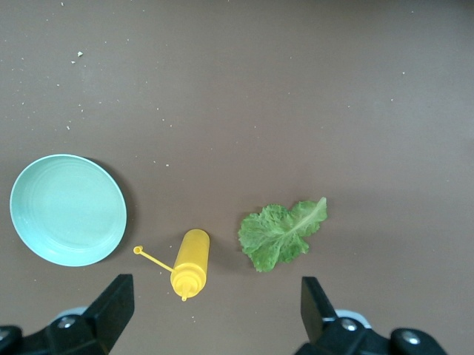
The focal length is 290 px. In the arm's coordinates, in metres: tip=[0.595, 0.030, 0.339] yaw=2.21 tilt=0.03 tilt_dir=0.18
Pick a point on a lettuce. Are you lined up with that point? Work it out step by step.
Lettuce: at (275, 234)
Going straight down, the gripper lands at: (232, 185)
Gap right in the image ≈ 0.072 m
Gap up in the image ≈ -0.084 m
Image right, in the arm's axes = (cos(yaw), sin(yaw)) = (cos(2.21), sin(2.21)) = (-0.597, 0.803)
Image up, in the arm's axes = (-sin(yaw), cos(yaw)) = (-0.803, -0.597)
Move = gap right × image right + gap up × image up = 0.072 × (-0.597, 0.803) + (-0.084) × (-0.803, -0.597) = (0.024, 0.108) m
Target = tip + move = (0.595, 0.030) + (0.024, 0.108) = (0.619, 0.138) m
Length of the move = √(0.024² + 0.108²) = 0.111 m
Lined up (within 0.02 m)? 0.111 ≥ 0.02, so no
